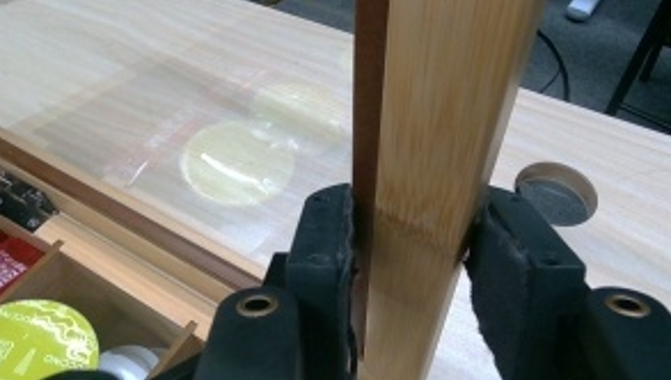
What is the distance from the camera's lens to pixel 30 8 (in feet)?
1.480

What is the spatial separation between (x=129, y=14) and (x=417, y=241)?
1.405 feet

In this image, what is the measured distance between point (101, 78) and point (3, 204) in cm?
19.2

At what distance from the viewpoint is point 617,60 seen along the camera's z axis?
134.9cm

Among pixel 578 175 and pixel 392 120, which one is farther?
pixel 578 175

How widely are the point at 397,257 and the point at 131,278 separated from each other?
0.132 meters

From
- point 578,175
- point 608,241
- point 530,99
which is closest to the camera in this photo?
point 608,241

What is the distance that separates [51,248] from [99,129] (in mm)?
170

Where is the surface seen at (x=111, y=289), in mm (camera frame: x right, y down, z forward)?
(-85, 38, 195)

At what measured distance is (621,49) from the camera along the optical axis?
1.381 m

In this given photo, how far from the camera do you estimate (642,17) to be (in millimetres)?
1470

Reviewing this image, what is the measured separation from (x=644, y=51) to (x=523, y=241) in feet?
3.349

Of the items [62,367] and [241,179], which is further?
[241,179]

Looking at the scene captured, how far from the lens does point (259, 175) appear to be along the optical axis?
12.57 inches

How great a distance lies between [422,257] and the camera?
93mm

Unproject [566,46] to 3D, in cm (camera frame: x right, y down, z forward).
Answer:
(67.0, -41.4, 139.5)

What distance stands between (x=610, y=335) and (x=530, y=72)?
55.62 inches

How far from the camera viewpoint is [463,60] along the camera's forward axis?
2.54 inches

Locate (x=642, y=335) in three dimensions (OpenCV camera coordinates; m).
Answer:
(0.038, 0.018, 0.059)

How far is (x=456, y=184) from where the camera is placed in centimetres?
7.8

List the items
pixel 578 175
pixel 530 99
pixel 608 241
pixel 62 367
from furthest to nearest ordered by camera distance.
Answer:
pixel 530 99 → pixel 578 175 → pixel 608 241 → pixel 62 367

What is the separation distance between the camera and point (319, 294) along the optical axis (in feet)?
0.237

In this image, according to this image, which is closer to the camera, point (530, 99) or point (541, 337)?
point (541, 337)
